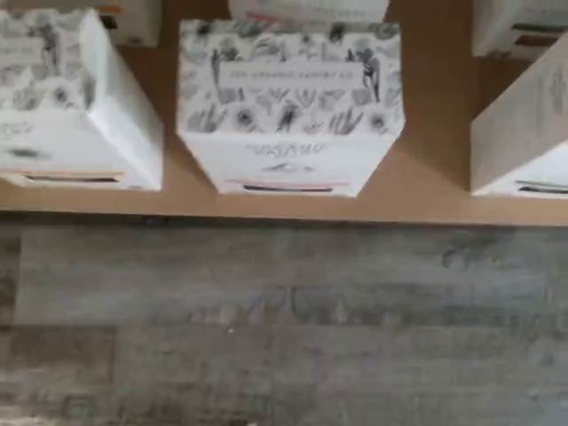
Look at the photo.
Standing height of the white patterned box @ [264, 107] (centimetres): 18.5
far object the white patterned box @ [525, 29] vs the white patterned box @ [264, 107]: white patterned box @ [525, 29]
